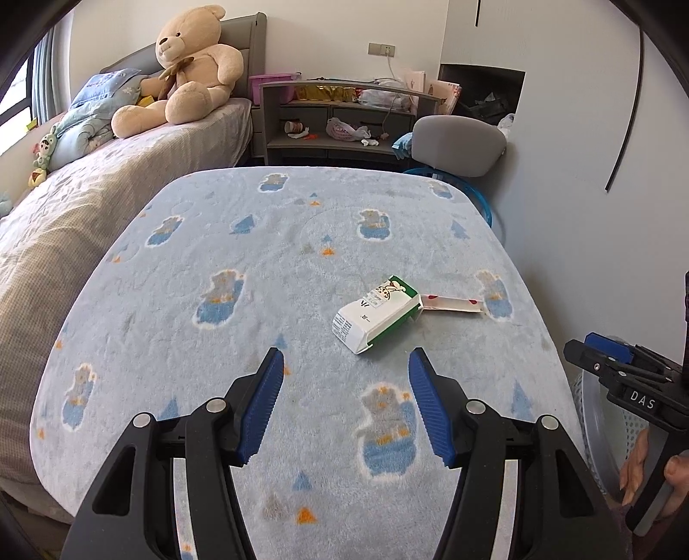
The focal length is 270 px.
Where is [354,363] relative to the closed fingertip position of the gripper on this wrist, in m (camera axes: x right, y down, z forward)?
(0.008, 0.030, 0.112)

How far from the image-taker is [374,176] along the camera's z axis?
52.7 centimetres

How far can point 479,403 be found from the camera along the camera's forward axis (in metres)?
0.075

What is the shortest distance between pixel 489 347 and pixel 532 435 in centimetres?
22.5

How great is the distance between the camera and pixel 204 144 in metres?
0.799

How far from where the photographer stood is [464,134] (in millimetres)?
688

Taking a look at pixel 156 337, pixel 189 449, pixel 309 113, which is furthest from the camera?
pixel 309 113

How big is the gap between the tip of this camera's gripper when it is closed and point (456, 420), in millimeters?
69

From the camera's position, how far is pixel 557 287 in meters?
0.566

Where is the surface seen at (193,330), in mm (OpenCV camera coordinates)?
(-162, 38, 247)

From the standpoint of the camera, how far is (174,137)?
2.077 feet

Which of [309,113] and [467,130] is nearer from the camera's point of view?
[467,130]

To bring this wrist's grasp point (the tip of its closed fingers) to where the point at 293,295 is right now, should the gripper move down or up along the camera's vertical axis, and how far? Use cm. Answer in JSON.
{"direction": "up", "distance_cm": 3.3}

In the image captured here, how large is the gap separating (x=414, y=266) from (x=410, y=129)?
1.329 m

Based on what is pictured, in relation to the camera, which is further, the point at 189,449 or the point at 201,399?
the point at 201,399

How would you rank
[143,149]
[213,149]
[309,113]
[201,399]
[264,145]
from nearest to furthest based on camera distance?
[201,399] → [143,149] → [213,149] → [264,145] → [309,113]

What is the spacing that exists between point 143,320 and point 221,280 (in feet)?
0.370

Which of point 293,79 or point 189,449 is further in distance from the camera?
point 293,79

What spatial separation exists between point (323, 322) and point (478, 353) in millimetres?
170

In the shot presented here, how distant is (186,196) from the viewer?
1.428 feet

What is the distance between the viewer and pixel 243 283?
0.297 m

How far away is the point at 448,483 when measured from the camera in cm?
16.7

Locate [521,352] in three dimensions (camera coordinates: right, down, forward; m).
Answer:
(0.207, 0.069, 0.259)

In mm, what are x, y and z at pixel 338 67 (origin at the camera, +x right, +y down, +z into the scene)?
(-50, -1453, 1237)

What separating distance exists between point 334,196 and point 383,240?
0.470 feet

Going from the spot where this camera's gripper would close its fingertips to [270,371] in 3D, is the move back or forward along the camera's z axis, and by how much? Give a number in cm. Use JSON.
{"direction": "back", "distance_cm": 3.0}

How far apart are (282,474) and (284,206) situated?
38.0cm
